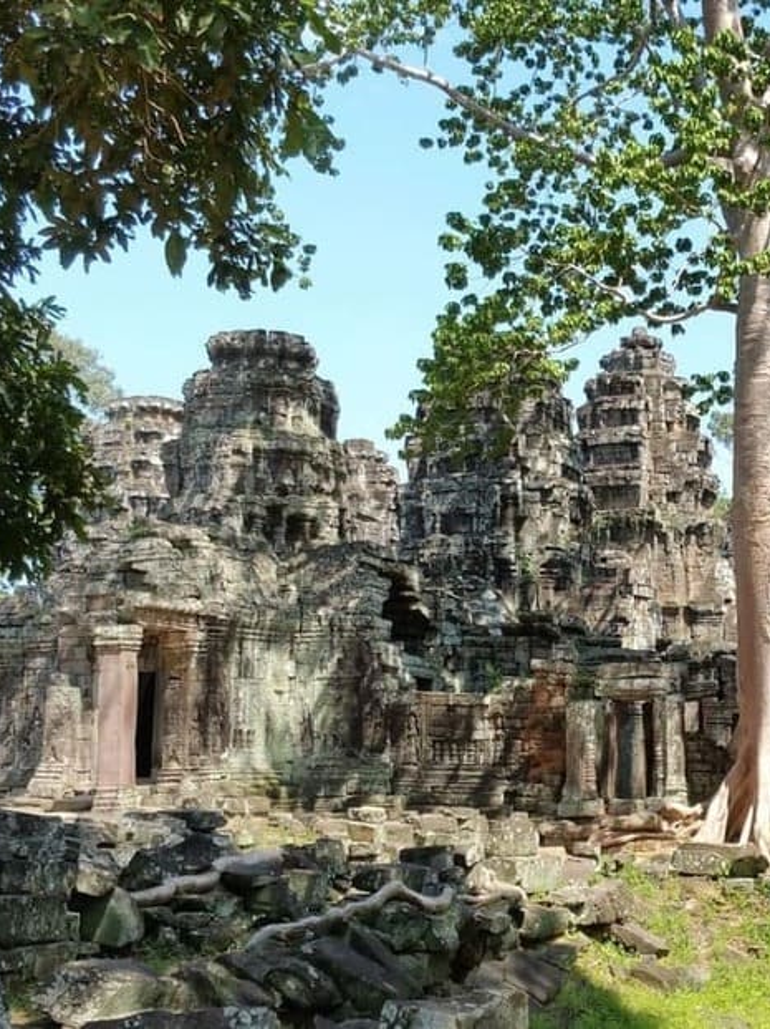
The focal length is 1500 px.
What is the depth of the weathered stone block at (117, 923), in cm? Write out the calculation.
Edge pixels: (82, 919), (144, 919)
Physical size ≈ 26.6 cm
Size in the image = 144 - 82 = 62 px
Depth = focal length * physical size / size in the image = 1500 * 26.6 / 62 = 643.5 cm
